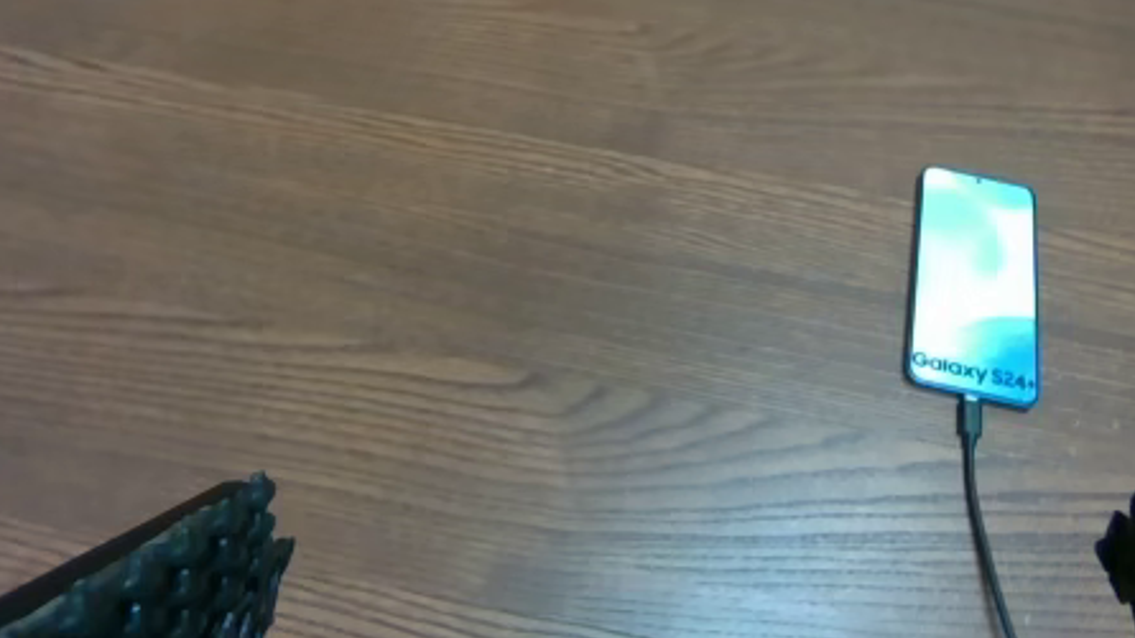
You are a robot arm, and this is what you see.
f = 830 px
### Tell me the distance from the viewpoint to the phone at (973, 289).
About 49.8 cm.

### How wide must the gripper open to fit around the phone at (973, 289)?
About 7.7 cm.

